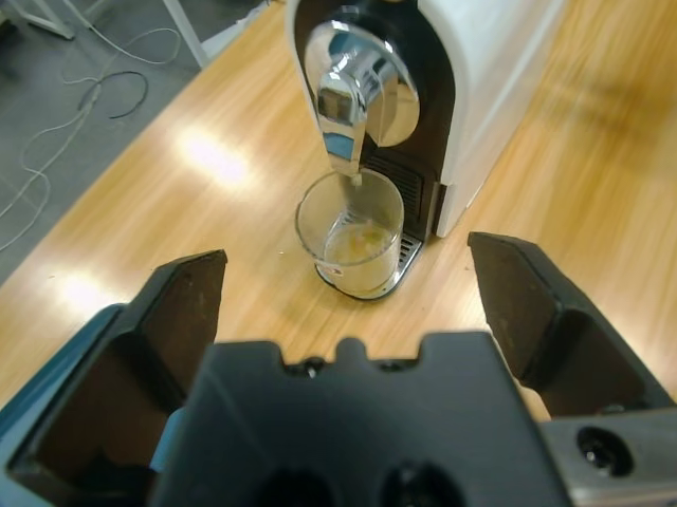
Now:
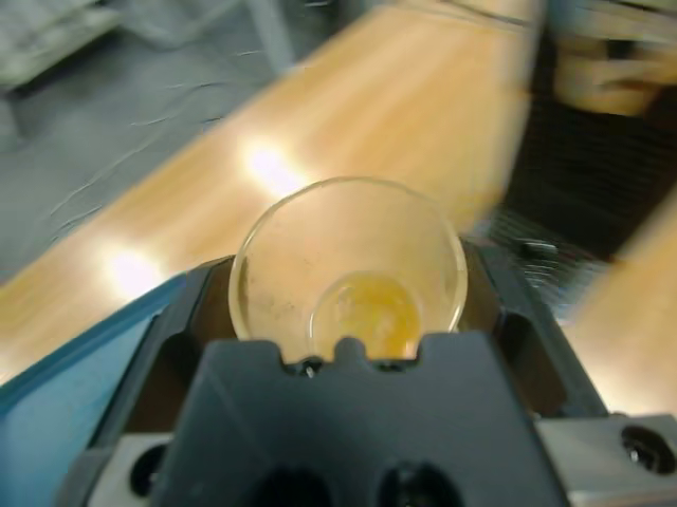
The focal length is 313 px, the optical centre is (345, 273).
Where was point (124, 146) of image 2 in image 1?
[37, 158]
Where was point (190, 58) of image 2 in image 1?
[87, 46]
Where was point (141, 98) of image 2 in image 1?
[43, 101]
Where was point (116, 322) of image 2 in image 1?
[67, 355]
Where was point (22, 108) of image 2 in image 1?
out of view
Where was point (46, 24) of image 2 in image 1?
out of view
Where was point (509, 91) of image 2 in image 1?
hidden
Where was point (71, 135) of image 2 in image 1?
out of view
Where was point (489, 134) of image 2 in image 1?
hidden
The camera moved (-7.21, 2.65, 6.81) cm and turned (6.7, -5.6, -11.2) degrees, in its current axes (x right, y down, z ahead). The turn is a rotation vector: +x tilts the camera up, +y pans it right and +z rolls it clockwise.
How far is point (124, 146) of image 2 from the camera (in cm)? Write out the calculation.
Match in image 1: (37, 158)
Lens distortion: too large to triangulate
Depth by eye ~ 176.3 cm
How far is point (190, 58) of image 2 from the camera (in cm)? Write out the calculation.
Match in image 1: (87, 46)
Lens distortion: too large to triangulate
Depth by eye ~ 208.6 cm
